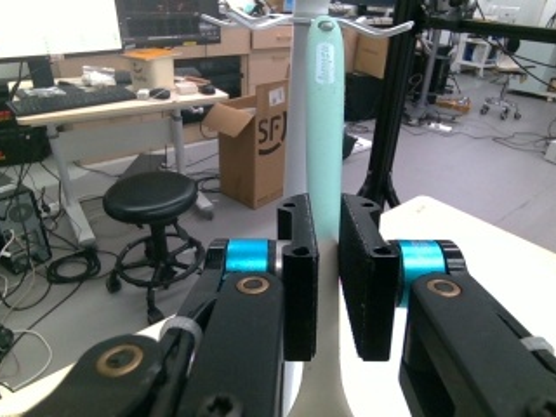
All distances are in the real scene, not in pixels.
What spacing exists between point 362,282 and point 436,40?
4.537 metres

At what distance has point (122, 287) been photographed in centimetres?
154.0

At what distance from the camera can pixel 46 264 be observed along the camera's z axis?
1594 millimetres

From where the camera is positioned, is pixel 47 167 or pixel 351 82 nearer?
pixel 47 167

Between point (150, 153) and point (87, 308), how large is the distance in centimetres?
150.0

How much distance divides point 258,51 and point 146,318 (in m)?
2.249

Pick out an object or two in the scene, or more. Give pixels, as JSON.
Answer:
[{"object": "mint handle", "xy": [324, 131]}]

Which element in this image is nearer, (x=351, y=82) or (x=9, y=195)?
(x=9, y=195)

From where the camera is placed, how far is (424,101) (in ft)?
13.386

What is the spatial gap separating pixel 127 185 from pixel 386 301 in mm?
1381

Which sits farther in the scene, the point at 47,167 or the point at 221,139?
the point at 47,167

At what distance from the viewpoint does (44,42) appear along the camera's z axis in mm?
1449

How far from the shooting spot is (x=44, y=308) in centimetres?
142.4

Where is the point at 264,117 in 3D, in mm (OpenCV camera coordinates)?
(-64, -458, 1900)

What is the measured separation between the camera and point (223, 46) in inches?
106.43

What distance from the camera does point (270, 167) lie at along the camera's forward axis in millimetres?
2071

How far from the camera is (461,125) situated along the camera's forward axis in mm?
3818

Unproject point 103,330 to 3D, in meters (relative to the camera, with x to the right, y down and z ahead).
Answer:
(-0.617, 0.434, 1.347)
